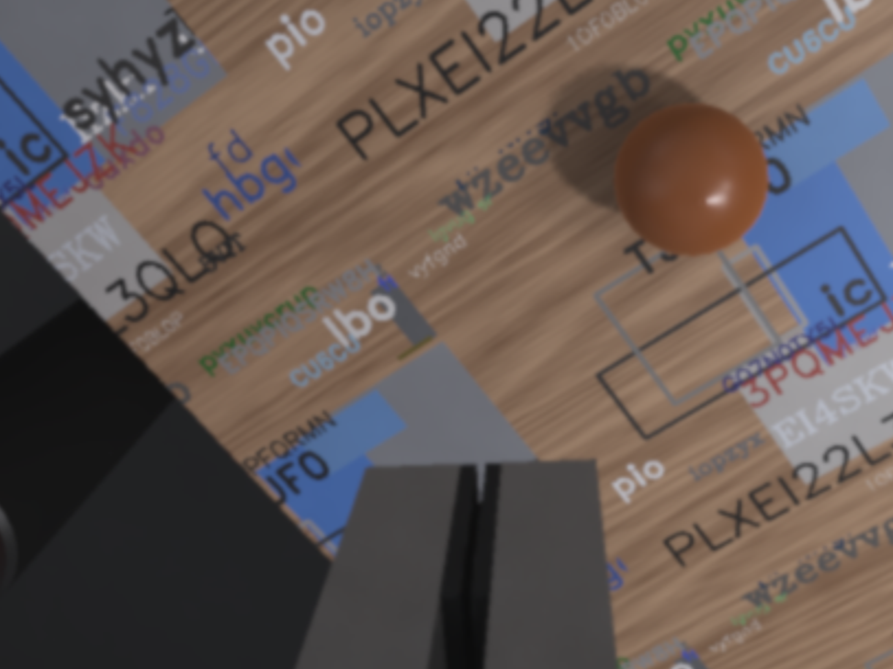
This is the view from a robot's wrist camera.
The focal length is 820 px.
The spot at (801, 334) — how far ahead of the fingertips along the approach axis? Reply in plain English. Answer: 231 millimetres or so.
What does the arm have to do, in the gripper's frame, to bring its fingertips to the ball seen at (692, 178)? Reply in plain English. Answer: 58 millimetres right, 2 millimetres up and 177 millimetres forward.
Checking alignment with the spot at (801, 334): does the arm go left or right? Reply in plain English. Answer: For the spot at (801, 334), it's right.
